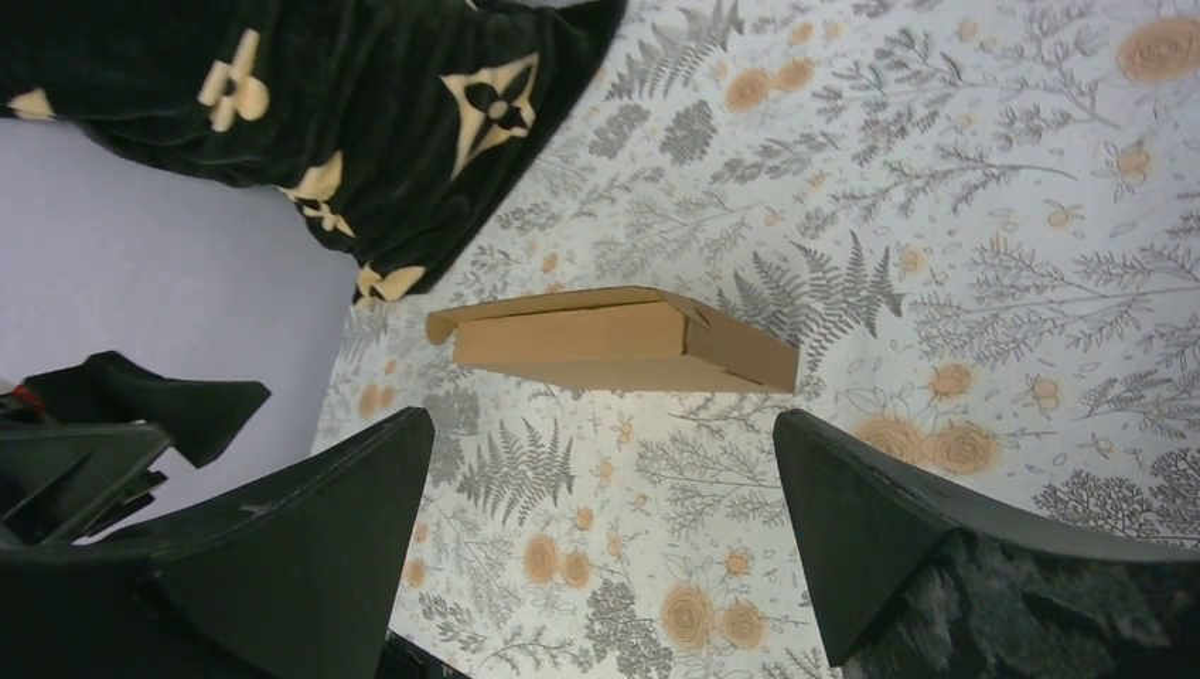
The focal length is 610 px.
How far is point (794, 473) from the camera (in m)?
0.137
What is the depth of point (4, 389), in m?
0.363
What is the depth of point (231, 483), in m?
0.795
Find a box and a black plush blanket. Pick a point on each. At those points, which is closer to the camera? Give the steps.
Box: at (619, 338), depth ≈ 34.1 cm
Black plush blanket: at (377, 105), depth ≈ 62.8 cm
Comparison: 34.1 < 62.8
Answer: box
